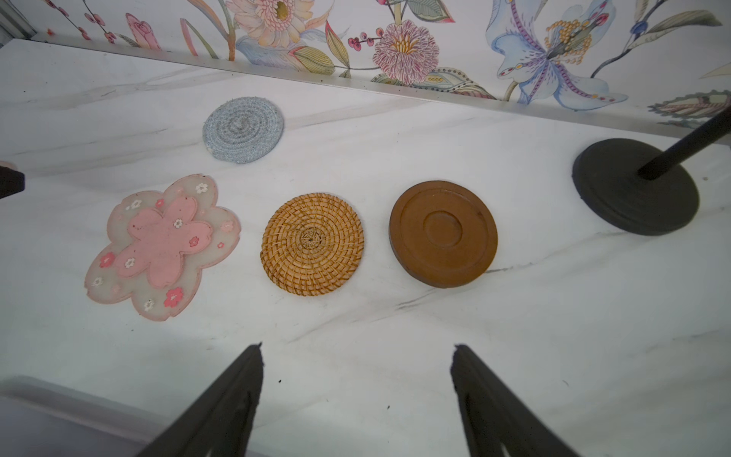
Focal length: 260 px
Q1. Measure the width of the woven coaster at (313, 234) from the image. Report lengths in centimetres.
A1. 10.8

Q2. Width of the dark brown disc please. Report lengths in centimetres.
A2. 11.1

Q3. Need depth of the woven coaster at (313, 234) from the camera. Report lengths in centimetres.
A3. 27.4

